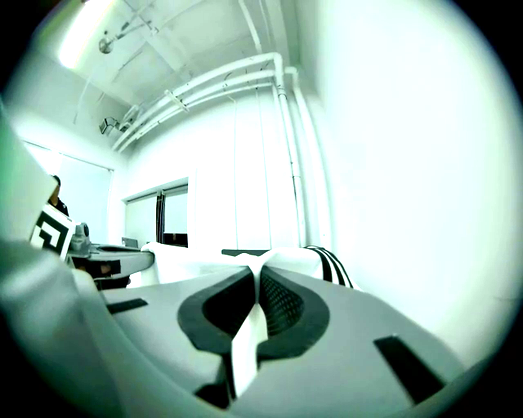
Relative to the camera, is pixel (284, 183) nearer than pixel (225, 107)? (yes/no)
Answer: yes
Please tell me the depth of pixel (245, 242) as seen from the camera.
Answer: 105.7 centimetres
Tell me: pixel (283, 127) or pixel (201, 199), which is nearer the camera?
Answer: pixel (283, 127)
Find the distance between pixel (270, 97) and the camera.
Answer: 117.7 centimetres
